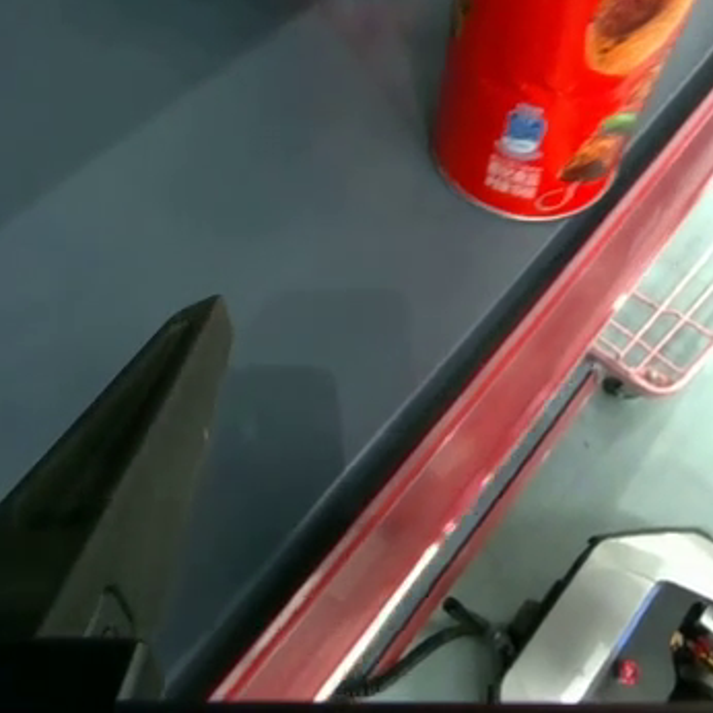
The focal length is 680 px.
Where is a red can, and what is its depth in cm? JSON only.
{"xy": [565, 34], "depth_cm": 16.8}
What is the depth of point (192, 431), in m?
0.107
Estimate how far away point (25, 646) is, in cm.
6.4
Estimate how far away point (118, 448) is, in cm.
8.9
